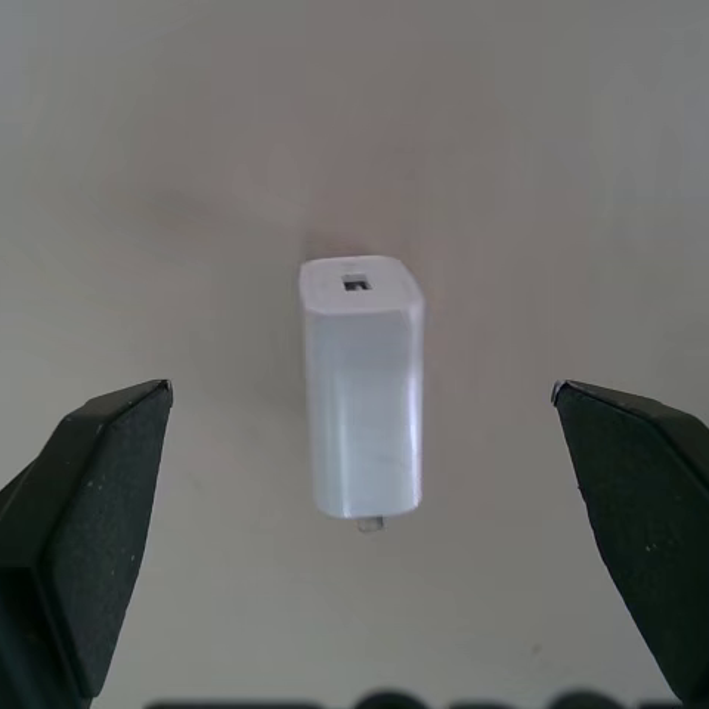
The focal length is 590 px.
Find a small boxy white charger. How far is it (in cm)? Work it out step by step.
Location: (362, 302)
Edges: (308, 397), (422, 389)
Size in pixels = √((422 − 308)² + (397 − 389)²) = 114 px
Physical size ≈ 2.2 cm
Distance from the camera = focal length × physical size ÷ size in pixels = 590 × 2.2 ÷ 114 = 11.4 cm
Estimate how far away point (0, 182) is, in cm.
12.6
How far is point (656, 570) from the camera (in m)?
0.075
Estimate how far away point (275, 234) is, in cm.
13.2
